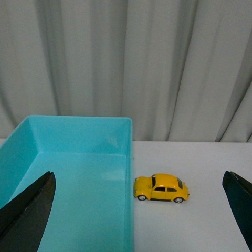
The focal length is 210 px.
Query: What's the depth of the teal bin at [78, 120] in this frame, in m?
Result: 0.466m
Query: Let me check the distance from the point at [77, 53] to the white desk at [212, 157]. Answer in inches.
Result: 15.8in
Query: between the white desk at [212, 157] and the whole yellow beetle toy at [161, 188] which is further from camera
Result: the white desk
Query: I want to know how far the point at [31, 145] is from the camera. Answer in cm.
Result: 47.6cm
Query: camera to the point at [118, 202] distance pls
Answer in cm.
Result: 38.8cm
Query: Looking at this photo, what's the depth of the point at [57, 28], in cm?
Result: 41.7cm
